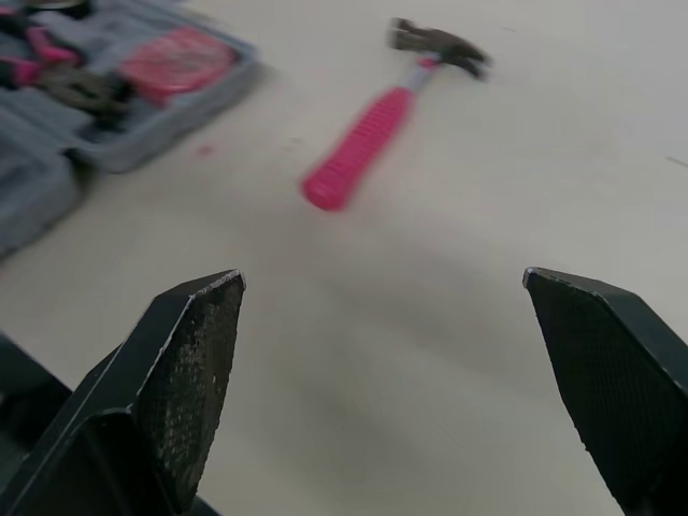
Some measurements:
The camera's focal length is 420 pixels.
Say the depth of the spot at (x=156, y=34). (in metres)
around 0.282 m
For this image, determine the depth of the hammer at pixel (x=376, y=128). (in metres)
around 0.234 m
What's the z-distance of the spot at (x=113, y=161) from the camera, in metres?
around 0.210 m
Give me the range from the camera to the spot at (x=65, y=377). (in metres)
around 0.150 m
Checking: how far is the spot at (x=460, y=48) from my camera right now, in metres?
around 0.283 m
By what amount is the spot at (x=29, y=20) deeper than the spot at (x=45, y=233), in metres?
around 0.083 m
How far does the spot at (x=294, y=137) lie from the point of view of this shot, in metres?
around 0.238 m
